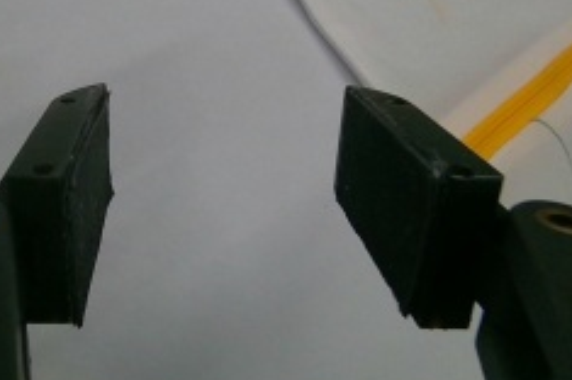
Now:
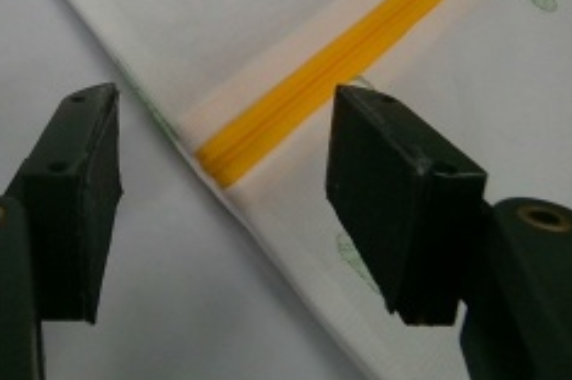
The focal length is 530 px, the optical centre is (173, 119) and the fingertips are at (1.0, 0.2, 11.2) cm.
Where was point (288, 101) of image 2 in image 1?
[485, 137]
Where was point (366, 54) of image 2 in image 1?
[539, 104]
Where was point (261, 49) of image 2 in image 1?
[459, 95]
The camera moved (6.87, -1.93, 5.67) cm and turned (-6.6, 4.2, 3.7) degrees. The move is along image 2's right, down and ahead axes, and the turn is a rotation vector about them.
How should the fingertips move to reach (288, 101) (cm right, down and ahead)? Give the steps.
Match in image 1: (485, 137)
Lens distortion: small
Without the rotation = (485, 137) rotated by (6.6, -4.2, -3.7) degrees = (435, 58)
Disparity in x = 435 − 288 = 147 px
Pixels from centre = 435 − 173 = 262 px
Depth = (focal length × move right − pixels from centre × move ahead) / disparity = (530 × 6.87 − 262 × 5.67) / 147 = (3641.1 − 1485.54) / 147 = 2155.56 / 147 = 14.7 cm
Right of the camera = (x − centre x) × depth / focal length = (288 − 173) × 14.7 / 530 = 3.2 cm
Down from the camera = (y − centre y) × depth / focal length = (101 − 119) × 14.7 / 530 = -0.5 cm
From the fingertips = (right, down, depth) − fingertips = (3.2, -0.5, 14.7) − (1.0, 0.2, 11.2) = (2.2, -0.7, 3.5) cm
Between the fingers? no
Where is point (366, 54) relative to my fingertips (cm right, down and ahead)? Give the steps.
Match in image 1: (539, 104)
Lens distortion: small
Without the rotation = (539, 104) rotated by (6.6, -4.2, -3.7) degrees = (485, 23)
Disparity in x = 485 − 366 = 119 px
Pixels from centre = 485 − 173 = 312 px
Depth = (focal length × move right − pixels from centre × move ahead) / disparity = (530 × 6.87 − 312 × 5.67) / 119 = (3641.1 − 1769.04) / 119 = 1872.06 / 119 = 15.7 cm
Right of the camera = (x − centre x) × depth / focal length = (366 − 173) × 15.7 / 530 = 5.7 cm
Down from the camera = (y − centre y) × depth / focal length = (54 − 119) × 15.7 / 530 = -1.9 cm
From the fingertips = (right, down, depth) − fingertips = (5.7, -1.9, 15.7) − (1.0, 0.2, 11.2) = (4.7, -2.1, 4.5) cm
Between the fingers? no
